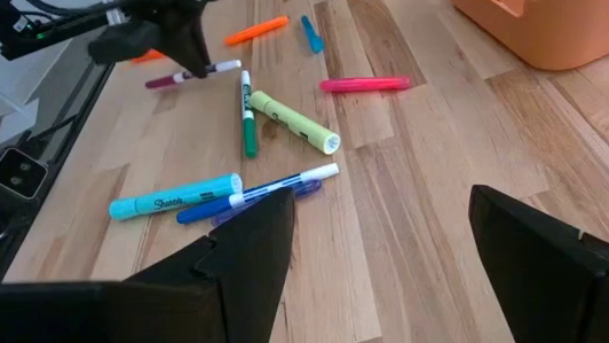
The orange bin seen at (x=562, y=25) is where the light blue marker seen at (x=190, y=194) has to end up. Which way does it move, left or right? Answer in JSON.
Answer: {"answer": "right"}
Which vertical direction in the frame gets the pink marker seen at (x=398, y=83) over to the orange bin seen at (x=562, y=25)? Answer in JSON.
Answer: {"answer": "up"}
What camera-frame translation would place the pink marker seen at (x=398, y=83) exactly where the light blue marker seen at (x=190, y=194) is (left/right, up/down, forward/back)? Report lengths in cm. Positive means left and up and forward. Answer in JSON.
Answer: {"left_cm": 17.7, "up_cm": -9.7, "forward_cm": -3.3}
